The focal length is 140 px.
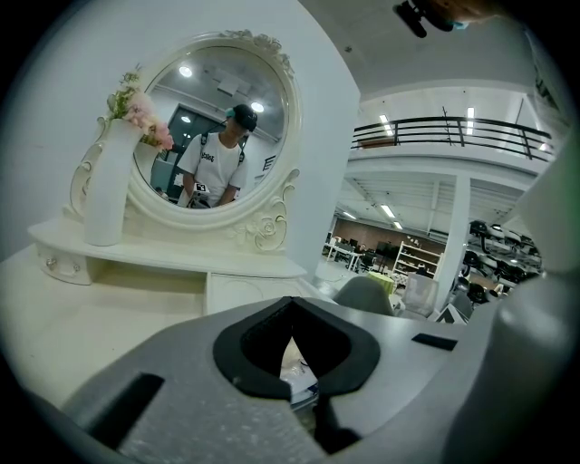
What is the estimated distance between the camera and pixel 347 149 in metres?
0.666

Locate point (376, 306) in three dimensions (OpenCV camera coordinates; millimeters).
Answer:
(508, 451, 660)

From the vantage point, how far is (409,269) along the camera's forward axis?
4.280 m

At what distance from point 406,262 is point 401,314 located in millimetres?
4914

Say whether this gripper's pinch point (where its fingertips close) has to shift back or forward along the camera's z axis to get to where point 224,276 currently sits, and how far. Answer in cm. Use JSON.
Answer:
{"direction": "forward", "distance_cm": 15.9}

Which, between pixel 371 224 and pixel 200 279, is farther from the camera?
pixel 371 224

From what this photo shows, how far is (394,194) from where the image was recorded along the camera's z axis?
295.8cm

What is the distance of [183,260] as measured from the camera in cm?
24.4

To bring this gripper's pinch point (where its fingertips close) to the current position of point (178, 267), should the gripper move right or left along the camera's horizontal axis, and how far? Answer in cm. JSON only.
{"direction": "left", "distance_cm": 22.6}

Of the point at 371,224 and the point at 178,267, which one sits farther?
the point at 371,224

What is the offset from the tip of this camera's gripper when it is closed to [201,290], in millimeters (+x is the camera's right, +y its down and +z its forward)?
(-230, 100, 185)

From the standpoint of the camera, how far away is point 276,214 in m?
0.450

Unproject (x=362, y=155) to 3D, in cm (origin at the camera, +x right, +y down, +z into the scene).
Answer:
(140.5, -144.7, 228.5)

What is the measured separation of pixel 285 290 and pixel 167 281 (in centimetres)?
29.2

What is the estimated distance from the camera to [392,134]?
204.1 centimetres

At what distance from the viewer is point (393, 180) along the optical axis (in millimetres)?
2388

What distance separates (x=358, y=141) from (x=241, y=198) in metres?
3.455

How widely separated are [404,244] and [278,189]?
238.50 inches

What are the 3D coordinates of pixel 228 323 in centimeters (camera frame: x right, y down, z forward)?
(-3.4, 5.2, 6.4)

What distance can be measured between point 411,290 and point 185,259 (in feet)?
6.087

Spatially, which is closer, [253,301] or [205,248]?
[253,301]

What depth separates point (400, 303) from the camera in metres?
1.111

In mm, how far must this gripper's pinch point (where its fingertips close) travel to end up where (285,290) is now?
218

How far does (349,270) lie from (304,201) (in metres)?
4.875

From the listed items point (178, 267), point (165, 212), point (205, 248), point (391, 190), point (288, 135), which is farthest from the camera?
point (391, 190)

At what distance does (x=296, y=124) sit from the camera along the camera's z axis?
1.335 ft

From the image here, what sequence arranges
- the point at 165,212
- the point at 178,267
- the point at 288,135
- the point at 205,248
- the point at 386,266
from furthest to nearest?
the point at 386,266
the point at 288,135
the point at 205,248
the point at 165,212
the point at 178,267
